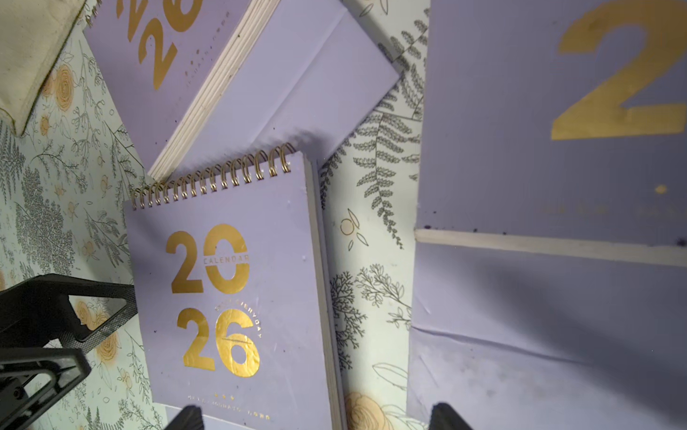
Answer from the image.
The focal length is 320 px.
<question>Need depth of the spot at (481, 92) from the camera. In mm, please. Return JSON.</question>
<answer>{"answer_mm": 120}</answer>
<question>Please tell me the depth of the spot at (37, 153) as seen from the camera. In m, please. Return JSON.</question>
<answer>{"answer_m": 0.313}</answer>
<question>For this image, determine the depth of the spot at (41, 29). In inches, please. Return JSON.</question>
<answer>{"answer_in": 10.6}</answer>
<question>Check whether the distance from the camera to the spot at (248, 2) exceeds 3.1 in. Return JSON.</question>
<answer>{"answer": true}</answer>
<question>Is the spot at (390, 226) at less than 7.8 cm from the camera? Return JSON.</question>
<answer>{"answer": false}</answer>
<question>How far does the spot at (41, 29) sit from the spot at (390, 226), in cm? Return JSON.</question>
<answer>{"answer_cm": 35.2}</answer>
